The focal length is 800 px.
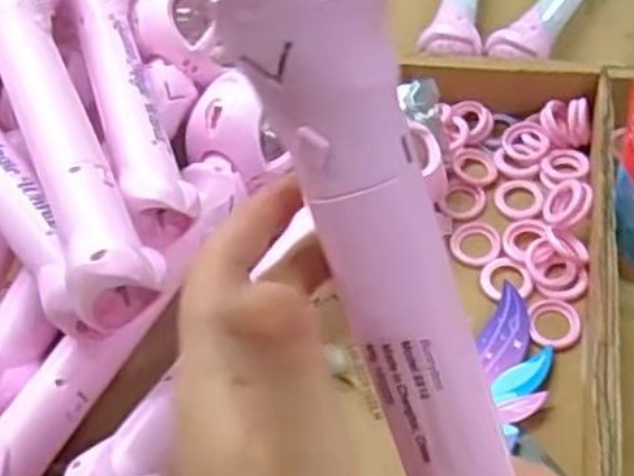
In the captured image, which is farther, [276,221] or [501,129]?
[501,129]

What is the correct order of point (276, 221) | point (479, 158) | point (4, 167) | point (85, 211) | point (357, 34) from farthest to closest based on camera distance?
point (479, 158) → point (4, 167) → point (85, 211) → point (276, 221) → point (357, 34)

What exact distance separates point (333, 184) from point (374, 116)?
0.023 m

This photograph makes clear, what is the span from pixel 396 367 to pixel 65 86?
1.103ft

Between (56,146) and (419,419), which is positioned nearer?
(419,419)

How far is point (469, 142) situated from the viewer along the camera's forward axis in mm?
638

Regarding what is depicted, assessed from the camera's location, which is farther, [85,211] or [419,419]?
[85,211]

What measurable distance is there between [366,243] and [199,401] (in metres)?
0.065

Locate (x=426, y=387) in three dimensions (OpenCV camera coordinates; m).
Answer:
(0.034, 0.047, 0.250)

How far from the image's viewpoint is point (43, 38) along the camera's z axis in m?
0.521

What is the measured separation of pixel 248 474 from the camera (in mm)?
216

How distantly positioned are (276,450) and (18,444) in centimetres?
28.5

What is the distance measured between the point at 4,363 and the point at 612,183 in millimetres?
399

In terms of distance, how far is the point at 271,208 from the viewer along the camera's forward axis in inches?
9.78

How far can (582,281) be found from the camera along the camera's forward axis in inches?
21.61

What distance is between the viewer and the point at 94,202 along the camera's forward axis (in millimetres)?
441

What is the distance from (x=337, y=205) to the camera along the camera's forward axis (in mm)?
237

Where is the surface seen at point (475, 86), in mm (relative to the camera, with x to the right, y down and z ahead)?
(129, -123, 642)

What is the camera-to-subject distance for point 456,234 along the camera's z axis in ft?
1.949

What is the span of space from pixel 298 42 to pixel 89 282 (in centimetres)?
23.2

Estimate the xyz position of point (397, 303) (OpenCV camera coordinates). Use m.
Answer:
(0.025, 0.020, 0.245)

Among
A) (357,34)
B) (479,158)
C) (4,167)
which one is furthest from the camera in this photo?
(479,158)

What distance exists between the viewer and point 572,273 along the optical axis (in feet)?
1.820
